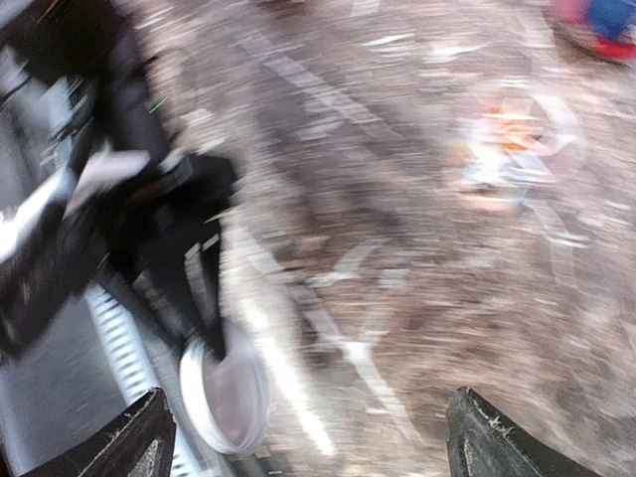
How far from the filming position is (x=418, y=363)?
0.878ft

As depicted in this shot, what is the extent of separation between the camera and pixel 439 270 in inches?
11.04

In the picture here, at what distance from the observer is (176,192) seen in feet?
0.486

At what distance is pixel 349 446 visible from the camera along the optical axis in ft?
0.859

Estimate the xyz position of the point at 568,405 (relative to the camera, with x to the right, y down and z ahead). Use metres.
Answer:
(0.244, 0.157, 0.228)

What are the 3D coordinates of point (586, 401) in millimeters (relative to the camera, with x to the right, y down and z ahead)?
(266, 156, 224)

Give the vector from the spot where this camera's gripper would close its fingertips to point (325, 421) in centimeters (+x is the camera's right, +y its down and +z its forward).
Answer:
(1.4, 10.9, 17.7)

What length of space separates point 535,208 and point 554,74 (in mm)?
180

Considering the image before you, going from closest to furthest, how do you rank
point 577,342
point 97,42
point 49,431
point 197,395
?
point 97,42
point 197,395
point 577,342
point 49,431

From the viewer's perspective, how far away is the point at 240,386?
0.190m

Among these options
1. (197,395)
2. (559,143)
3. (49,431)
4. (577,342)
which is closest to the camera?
(197,395)

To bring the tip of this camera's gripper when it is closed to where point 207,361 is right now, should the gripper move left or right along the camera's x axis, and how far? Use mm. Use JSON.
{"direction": "left", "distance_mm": 54}

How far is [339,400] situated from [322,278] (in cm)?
11.0

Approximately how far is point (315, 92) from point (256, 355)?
0.879 ft

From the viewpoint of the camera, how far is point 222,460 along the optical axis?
0.275 metres

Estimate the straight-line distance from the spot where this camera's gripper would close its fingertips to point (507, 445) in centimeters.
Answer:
5.7

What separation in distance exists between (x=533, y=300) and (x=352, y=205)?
190 millimetres

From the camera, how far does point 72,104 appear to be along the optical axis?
125mm

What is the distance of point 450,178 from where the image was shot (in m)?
0.295

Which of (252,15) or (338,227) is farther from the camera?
(252,15)

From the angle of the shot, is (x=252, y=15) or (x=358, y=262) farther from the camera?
(x=252, y=15)

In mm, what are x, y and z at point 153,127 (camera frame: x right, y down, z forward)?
(-74, -53, 145)

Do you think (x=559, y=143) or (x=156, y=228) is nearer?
(x=156, y=228)

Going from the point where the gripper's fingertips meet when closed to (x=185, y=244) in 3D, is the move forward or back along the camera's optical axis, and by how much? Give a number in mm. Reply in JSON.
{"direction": "forward", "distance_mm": 65}

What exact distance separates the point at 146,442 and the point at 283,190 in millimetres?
268

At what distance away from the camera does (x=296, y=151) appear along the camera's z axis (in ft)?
1.077

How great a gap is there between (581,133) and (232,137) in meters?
0.385
